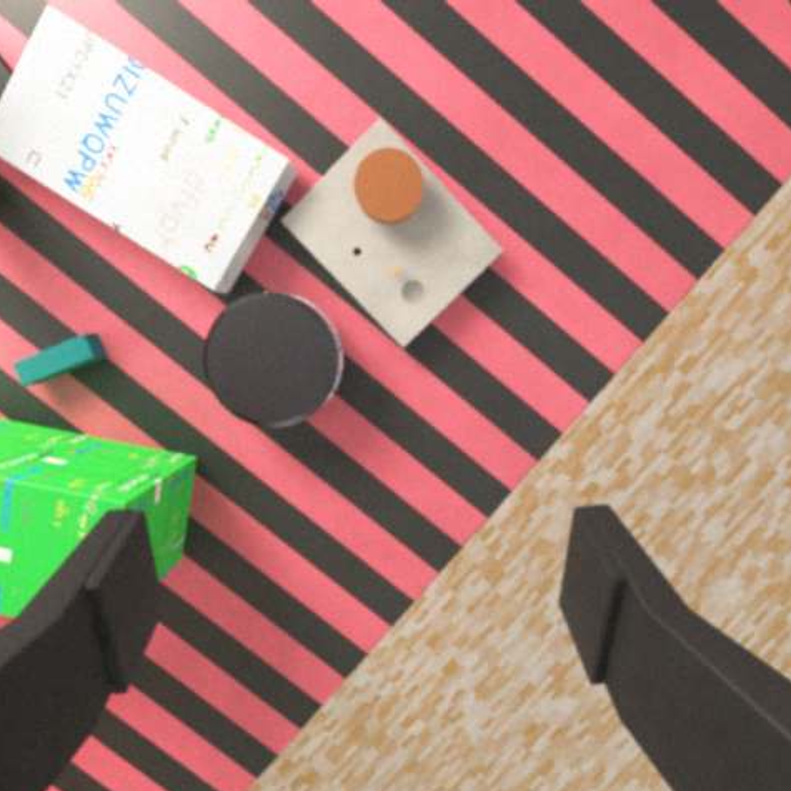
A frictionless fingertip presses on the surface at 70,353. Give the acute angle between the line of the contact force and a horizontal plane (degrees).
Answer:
89 degrees
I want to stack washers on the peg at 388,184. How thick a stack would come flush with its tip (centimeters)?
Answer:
1.6 cm
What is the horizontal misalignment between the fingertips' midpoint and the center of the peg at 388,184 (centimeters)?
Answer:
12.3 cm
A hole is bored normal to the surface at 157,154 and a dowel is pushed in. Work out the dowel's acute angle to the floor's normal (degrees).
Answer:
0 degrees
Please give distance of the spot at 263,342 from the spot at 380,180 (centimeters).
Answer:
12.0 cm
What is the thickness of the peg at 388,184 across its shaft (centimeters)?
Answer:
4.2 cm
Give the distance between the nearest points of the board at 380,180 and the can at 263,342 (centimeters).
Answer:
2.2 cm
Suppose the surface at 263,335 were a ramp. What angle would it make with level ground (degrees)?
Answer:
0 degrees
